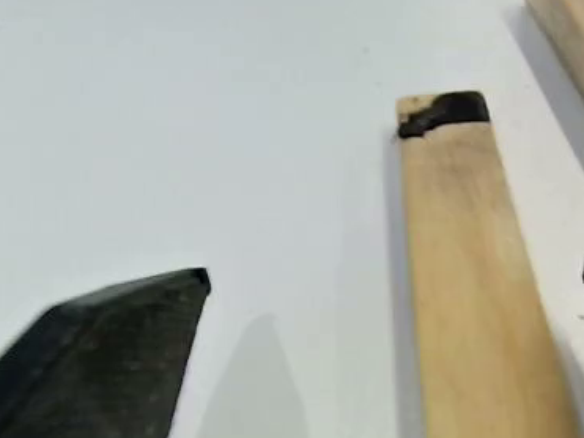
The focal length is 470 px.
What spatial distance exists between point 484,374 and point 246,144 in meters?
0.116

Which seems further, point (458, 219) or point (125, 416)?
point (458, 219)

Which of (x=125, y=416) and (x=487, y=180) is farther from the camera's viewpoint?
(x=487, y=180)

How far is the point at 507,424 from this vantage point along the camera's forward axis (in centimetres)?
8.2

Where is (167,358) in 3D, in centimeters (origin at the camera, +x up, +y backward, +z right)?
(-2.4, -8.4, -2.1)

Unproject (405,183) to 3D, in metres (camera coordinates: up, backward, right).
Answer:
(0.009, -0.123, 0.030)

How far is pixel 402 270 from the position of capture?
127mm

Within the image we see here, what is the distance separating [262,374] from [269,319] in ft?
0.050

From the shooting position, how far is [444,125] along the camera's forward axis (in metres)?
0.135

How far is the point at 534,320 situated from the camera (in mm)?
93

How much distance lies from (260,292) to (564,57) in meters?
0.132

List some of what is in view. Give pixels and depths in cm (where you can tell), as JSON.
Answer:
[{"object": "short crossbar", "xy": [463, 328], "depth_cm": 9.5}, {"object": "tabletop", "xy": [77, 44]}]

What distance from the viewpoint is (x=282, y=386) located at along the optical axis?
11.5 cm

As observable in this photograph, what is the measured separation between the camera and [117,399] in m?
0.071

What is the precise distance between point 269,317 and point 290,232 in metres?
0.029

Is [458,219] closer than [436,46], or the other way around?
[458,219]

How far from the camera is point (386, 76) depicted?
18.2 centimetres

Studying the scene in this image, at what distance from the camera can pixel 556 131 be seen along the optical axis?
0.481 ft
